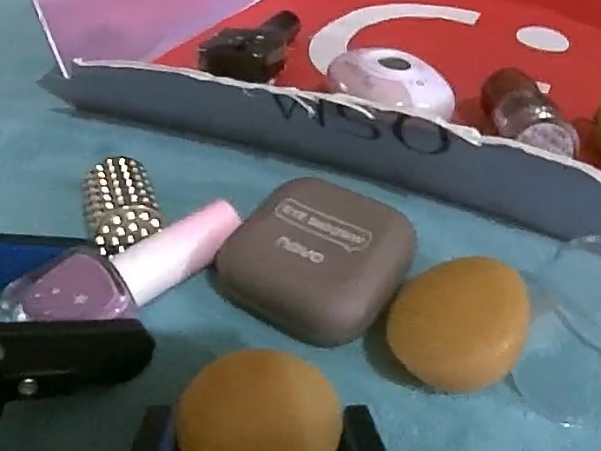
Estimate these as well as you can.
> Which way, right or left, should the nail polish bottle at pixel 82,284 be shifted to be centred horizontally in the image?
Right.
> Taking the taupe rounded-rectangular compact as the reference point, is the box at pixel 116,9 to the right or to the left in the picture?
Left.
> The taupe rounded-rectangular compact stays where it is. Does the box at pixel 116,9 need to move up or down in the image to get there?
Down.
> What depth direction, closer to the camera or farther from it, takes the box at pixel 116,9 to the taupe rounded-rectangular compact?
Closer.
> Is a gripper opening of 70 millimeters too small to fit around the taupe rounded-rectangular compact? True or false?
False.
